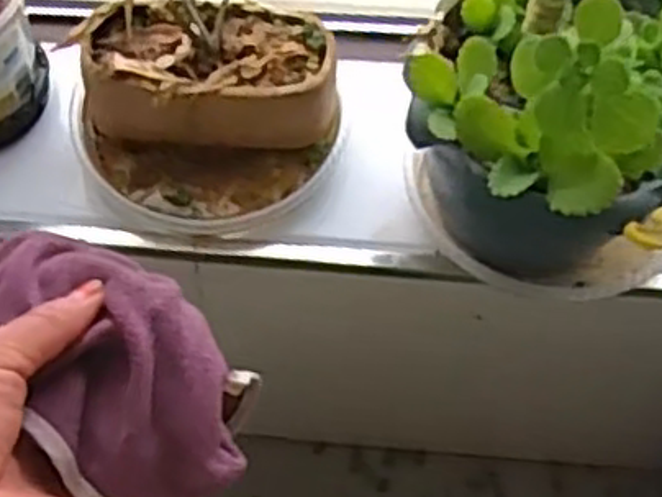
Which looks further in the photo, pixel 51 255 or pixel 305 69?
pixel 305 69

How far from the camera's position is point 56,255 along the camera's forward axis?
39.4 cm

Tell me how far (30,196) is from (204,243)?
0.12 meters

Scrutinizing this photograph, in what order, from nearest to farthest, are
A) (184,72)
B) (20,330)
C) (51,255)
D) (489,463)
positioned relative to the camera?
(20,330), (51,255), (184,72), (489,463)

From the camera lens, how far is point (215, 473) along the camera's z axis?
371 mm

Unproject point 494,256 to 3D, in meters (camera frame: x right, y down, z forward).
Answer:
(0.090, 0.005, 0.580)

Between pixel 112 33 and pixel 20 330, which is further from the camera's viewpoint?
pixel 112 33

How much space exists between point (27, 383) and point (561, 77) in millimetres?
253

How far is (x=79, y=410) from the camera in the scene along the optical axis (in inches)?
14.29

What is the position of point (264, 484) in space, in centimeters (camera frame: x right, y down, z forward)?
(-5.4, 19.1, 81.3)

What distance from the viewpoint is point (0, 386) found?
0.33m

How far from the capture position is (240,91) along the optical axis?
0.55 meters

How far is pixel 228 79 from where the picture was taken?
0.55m

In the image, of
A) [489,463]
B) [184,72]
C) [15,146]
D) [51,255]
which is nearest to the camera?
[51,255]

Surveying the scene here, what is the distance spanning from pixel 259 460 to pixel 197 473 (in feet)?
1.53

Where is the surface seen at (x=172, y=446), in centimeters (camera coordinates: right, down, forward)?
(-5.8, 7.2, 36.3)

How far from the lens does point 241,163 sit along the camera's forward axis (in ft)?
1.98

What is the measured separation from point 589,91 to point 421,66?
0.304 feet

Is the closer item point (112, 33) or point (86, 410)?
point (86, 410)

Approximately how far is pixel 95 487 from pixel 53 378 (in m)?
0.04

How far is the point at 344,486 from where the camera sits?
32.09 inches

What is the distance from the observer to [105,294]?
375 millimetres

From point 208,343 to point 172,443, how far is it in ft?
0.13
